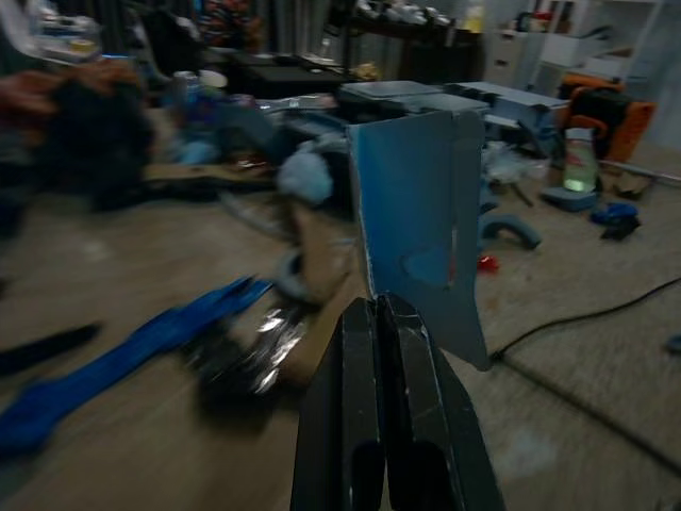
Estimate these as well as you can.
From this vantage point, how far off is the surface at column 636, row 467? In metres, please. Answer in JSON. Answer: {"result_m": 0.185}
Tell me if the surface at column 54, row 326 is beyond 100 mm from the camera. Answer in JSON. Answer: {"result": true}
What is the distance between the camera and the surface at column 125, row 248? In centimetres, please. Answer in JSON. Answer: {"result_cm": 28.4}
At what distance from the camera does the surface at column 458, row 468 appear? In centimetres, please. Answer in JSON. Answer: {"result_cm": 6.1}
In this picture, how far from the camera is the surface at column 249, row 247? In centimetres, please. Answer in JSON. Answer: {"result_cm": 29.4}
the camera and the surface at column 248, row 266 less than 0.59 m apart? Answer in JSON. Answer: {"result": true}
